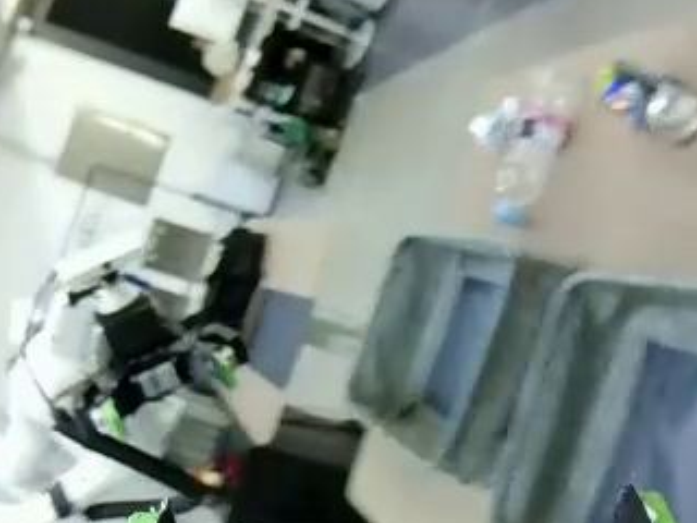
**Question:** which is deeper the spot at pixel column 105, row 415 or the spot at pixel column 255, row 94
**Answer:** The spot at pixel column 255, row 94 lies farther out.

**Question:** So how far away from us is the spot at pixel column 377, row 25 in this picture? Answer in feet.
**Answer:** 17.3 ft.

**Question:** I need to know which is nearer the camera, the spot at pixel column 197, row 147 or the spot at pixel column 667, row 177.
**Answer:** That would be the spot at pixel column 667, row 177.

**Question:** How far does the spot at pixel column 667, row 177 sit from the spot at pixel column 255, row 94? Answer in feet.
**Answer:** Roughly 15.6 ft in a straight line.

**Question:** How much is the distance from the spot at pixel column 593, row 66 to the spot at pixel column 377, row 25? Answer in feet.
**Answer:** They're about 15.2 ft apart.

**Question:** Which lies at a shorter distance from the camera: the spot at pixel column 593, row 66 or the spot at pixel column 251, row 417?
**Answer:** The spot at pixel column 593, row 66 is nearer.

